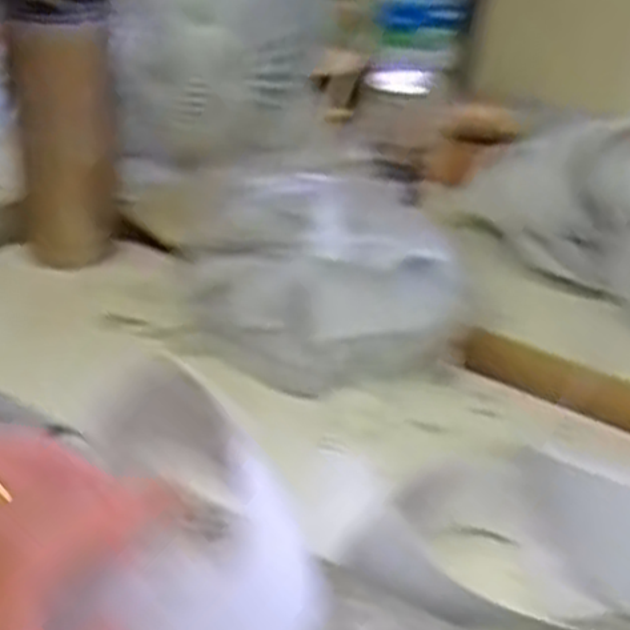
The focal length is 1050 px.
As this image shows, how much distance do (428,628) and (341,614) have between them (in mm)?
42

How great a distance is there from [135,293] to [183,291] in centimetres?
3.8

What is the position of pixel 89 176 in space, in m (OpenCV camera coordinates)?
(-0.174, -0.107, 0.813)

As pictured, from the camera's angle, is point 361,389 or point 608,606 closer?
point 608,606

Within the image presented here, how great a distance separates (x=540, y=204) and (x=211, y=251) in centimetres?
23.6

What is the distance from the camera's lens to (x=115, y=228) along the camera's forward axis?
2.757 feet

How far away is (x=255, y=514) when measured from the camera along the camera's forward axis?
1.326ft

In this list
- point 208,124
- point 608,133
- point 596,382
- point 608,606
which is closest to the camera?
point 608,606

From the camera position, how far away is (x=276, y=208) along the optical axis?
2.229 ft

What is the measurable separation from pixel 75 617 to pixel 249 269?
0.372 meters

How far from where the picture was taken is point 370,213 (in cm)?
69.1

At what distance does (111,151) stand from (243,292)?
217 millimetres

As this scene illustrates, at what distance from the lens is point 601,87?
0.902 meters

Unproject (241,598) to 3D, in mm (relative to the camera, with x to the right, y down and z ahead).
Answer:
(-27, 107, 389)

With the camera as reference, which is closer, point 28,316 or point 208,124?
point 28,316

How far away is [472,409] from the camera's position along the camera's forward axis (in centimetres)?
66.9

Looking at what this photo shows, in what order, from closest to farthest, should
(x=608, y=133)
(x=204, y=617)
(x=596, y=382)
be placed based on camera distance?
(x=204, y=617) < (x=596, y=382) < (x=608, y=133)

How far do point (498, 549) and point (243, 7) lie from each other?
484mm

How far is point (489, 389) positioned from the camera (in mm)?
684

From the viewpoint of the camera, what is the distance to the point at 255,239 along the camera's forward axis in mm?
683

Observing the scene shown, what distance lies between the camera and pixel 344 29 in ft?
3.050

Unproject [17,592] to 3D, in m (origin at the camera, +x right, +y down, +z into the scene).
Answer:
(-0.094, 0.088, 0.320)

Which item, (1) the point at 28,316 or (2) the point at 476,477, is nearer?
(2) the point at 476,477
